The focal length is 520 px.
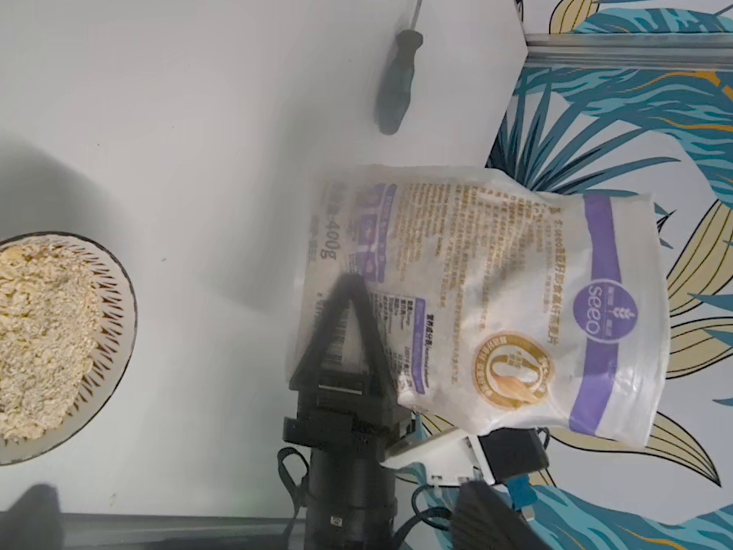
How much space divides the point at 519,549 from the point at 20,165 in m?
0.29

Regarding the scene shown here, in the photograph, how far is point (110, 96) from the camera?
286 mm

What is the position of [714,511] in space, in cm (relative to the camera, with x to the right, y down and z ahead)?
(34.6, 22.2, 65.8)

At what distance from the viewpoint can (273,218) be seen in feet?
1.47

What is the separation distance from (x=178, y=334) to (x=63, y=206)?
0.461 ft

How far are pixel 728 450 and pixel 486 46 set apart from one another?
509 mm

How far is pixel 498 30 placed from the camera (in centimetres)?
74.5

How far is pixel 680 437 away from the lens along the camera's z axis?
687mm

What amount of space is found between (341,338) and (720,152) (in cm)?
63.6

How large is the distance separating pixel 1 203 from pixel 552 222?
1.024ft

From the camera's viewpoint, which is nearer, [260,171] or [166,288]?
[166,288]

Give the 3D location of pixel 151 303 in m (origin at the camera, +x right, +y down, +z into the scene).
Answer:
(-0.158, 0.020, 0.359)

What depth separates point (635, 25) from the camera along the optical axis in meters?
0.80

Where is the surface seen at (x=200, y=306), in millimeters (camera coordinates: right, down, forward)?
(-134, 24, 402)

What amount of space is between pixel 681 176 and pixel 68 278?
765 mm

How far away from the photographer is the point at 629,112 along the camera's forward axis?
815 mm

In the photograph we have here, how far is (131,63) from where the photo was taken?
0.29m

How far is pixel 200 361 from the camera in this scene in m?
0.42

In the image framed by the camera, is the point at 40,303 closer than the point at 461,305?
Yes

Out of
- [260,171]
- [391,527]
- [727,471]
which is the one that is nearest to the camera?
[391,527]

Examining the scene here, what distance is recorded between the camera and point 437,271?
0.33 meters

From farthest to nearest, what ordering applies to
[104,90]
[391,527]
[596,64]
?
1. [596,64]
2. [391,527]
3. [104,90]
